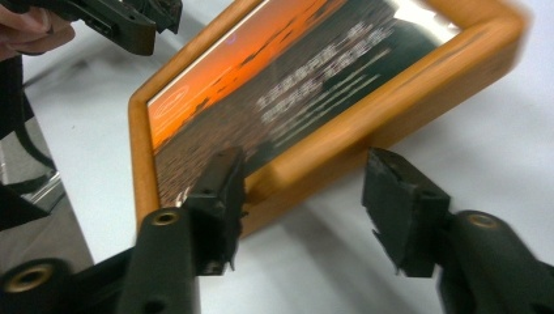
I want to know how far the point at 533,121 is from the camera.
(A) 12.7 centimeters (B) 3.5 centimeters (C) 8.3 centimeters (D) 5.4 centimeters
A
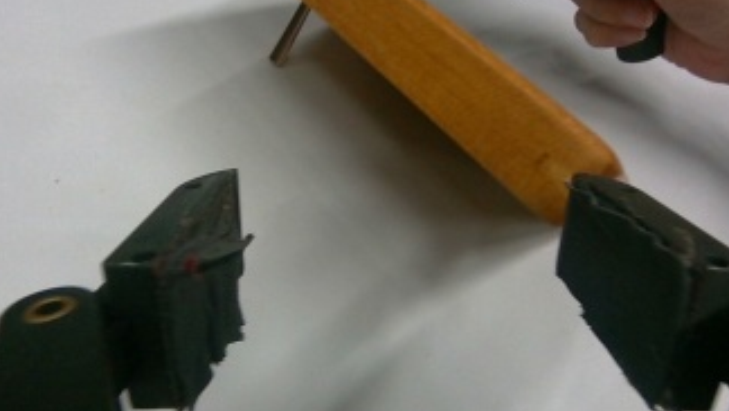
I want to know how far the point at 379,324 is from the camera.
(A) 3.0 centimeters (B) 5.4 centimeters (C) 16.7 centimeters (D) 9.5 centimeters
C
